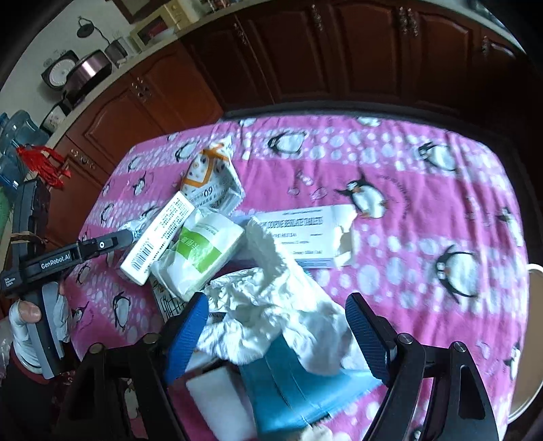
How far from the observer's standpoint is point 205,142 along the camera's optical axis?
313 millimetres

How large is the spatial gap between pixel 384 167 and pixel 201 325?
0.22 meters

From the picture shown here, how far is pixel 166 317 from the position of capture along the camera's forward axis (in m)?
0.15

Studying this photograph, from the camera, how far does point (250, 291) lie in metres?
0.13

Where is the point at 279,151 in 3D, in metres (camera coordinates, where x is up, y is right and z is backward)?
(0.113, 0.007, -0.246)

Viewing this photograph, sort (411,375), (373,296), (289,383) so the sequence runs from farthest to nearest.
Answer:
1. (373,296)
2. (289,383)
3. (411,375)

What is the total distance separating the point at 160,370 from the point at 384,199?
0.21 metres

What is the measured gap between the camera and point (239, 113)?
1.22 metres

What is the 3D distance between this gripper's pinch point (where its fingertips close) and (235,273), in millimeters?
32

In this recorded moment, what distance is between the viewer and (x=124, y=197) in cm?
34.3

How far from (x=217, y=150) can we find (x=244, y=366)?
0.22 meters

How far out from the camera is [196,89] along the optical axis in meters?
0.96

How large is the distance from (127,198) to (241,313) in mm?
367

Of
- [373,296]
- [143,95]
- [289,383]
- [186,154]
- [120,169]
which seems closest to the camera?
[289,383]

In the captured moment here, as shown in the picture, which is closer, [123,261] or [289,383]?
[289,383]

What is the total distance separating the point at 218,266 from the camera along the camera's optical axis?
0.516ft

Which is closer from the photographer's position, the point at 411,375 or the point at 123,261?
the point at 411,375

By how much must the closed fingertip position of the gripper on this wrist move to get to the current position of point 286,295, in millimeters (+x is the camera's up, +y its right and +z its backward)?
(6, 7, 12)

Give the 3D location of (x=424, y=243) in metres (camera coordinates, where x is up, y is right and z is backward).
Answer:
(-0.002, 0.131, -0.148)

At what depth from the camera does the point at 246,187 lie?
23.7cm

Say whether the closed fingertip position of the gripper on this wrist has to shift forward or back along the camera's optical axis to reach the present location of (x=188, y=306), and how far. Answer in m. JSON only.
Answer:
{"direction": "back", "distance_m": 0.032}

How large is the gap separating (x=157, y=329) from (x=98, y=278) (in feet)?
0.66

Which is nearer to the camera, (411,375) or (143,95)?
(411,375)

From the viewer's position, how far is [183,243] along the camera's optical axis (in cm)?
15.7

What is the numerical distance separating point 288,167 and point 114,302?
12.06 inches

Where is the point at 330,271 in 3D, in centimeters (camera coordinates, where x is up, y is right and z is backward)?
(-2.5, 4.7, -16.9)

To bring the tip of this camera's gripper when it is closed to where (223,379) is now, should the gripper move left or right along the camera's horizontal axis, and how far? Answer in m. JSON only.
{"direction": "left", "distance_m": 0.036}
